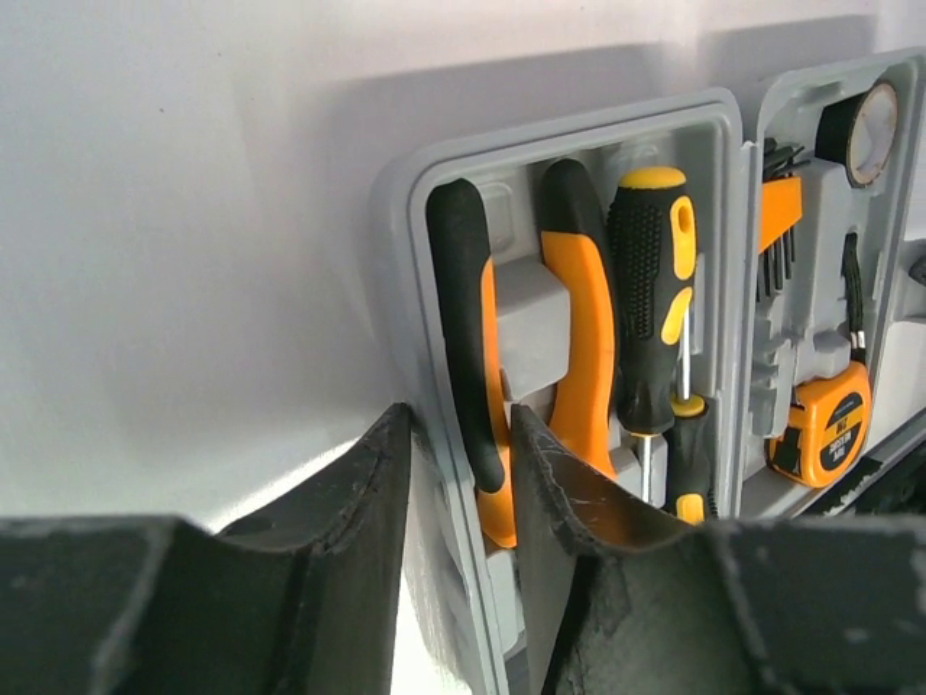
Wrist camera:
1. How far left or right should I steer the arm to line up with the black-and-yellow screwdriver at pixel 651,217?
Right: 5.3 centimetres
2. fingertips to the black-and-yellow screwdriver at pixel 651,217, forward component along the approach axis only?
4.5 centimetres
